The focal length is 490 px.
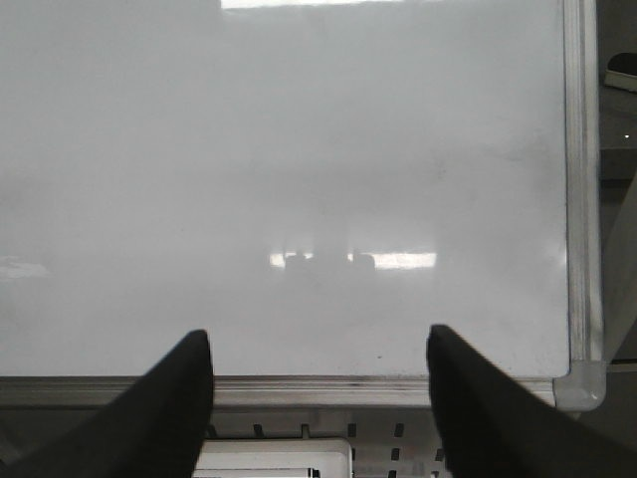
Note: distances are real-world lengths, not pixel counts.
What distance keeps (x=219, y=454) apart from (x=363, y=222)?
0.255 m

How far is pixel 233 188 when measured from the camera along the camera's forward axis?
30.5cm

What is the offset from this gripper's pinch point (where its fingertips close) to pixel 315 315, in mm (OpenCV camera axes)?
(-5, 22, 187)

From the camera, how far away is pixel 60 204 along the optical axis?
1.008 ft

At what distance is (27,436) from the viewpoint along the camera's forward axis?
1.368 ft

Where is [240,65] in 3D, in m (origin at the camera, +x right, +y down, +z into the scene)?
(-0.051, -0.102, 0.305)

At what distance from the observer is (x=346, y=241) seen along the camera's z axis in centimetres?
30.4

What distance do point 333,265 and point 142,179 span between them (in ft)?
0.430

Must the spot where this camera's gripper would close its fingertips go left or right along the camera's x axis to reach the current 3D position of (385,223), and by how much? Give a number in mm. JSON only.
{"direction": "right", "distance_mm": 39}

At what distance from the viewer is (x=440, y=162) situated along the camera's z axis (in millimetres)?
301

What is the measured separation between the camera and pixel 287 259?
30.5cm

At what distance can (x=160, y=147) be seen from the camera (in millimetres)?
306

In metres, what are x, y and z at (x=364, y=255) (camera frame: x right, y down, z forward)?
(0.026, 0.017, 0.303)

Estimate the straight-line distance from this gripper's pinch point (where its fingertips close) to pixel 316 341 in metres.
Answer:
0.192

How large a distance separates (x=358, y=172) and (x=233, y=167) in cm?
7.9

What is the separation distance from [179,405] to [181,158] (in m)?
0.239

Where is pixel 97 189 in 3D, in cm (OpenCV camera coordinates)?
(-14.1, -2.4, 30.7)

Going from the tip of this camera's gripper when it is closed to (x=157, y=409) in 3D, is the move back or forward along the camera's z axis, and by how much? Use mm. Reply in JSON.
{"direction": "back", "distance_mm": 37}

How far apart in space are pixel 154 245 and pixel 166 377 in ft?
0.758

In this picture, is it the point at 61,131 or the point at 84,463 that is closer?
the point at 84,463

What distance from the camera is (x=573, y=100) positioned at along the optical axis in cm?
29.5

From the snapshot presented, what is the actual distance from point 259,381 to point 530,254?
0.607 feet

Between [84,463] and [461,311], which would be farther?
[461,311]

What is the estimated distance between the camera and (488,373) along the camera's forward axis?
87 millimetres
